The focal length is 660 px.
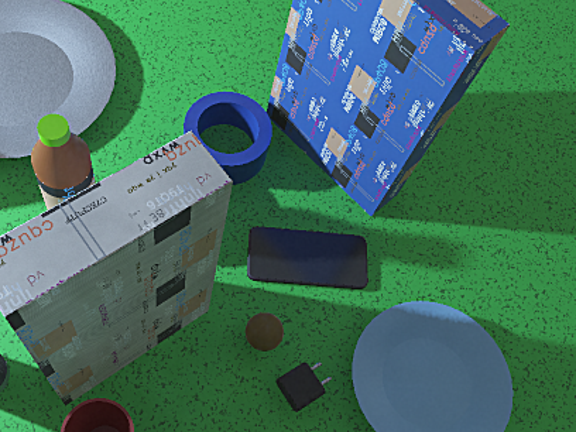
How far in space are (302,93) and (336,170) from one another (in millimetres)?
107

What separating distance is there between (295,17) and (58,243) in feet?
1.30

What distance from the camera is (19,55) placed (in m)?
0.86

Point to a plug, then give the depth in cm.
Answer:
[301,386], 70.7 cm

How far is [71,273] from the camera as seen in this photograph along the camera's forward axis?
1.428ft

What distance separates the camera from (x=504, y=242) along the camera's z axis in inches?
33.83

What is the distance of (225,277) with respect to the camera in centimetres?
77.2

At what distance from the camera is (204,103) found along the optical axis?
32.32 inches

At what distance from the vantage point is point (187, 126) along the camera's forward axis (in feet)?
2.63

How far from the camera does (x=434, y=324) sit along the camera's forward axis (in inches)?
30.64

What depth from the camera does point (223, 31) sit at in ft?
3.09

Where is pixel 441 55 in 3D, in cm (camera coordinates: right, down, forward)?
(13.5, -14.2, 60.5)

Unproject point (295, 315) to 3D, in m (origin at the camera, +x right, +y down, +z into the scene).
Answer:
(0.009, 0.116, 0.766)
